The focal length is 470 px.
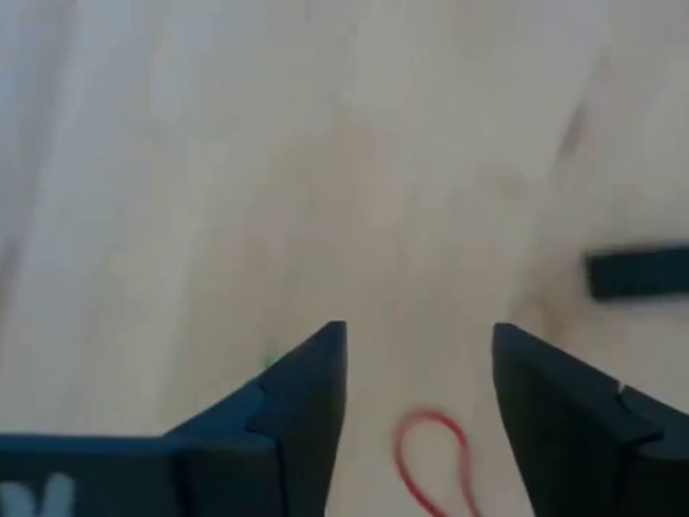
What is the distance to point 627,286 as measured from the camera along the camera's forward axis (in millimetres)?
169

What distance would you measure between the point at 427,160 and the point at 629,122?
3.12 inches

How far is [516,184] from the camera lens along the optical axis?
186mm

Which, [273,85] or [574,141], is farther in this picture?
[273,85]

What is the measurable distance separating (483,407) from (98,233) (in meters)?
0.198

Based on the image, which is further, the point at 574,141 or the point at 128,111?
the point at 128,111

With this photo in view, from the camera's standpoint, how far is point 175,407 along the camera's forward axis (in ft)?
0.732

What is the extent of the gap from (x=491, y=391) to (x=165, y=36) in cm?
21.9

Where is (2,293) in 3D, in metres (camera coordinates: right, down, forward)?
(-0.178, 0.018, 0.247)

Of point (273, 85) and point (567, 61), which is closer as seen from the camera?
point (567, 61)

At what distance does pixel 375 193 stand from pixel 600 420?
0.149 meters

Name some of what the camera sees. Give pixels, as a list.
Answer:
- red band (438,458)

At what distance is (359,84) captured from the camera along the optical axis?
20.1 centimetres

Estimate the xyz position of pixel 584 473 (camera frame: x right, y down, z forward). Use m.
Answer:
(0.035, 0.031, 0.065)

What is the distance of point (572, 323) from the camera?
181mm

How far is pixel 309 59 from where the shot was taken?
0.678 ft

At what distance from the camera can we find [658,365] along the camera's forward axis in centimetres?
17.3

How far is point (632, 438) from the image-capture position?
56 mm
